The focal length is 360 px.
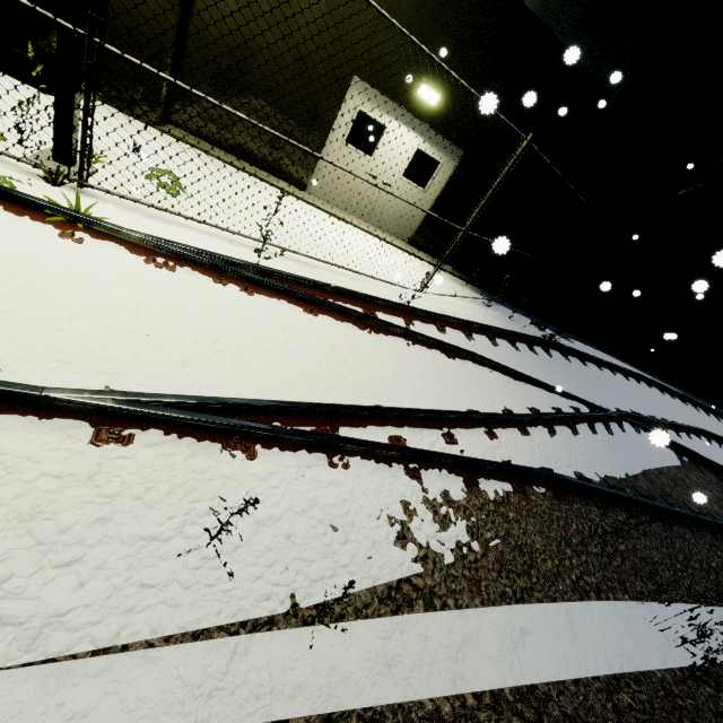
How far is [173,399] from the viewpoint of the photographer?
2.35 metres

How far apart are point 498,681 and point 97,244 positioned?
4.76 meters

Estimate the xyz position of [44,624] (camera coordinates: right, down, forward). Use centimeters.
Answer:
(-138, 114, 157)

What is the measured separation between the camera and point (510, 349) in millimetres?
7020

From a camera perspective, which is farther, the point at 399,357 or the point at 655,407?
the point at 655,407

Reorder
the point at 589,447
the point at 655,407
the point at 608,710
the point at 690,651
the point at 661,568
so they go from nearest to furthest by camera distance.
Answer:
the point at 608,710
the point at 690,651
the point at 661,568
the point at 589,447
the point at 655,407

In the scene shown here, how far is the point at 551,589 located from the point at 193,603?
304 cm

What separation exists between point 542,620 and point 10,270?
500 cm

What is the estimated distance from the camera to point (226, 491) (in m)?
2.29

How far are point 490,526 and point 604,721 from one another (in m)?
1.39

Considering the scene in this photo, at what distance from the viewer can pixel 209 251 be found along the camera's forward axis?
12.8ft

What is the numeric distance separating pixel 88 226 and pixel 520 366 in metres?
6.48

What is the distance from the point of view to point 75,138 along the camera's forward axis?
4.22m

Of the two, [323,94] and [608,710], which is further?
[323,94]

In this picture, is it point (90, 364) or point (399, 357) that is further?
point (399, 357)

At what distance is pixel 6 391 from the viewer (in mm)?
1905

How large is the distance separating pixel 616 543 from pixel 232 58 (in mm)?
9805

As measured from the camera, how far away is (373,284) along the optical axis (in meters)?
6.29

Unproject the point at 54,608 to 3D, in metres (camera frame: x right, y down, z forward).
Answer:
(-1.36, 1.09, 1.60)

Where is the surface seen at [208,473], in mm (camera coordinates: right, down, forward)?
(-975, 716, 2303)

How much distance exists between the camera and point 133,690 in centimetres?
160

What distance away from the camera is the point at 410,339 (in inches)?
201

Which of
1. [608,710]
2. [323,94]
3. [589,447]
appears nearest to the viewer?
[608,710]
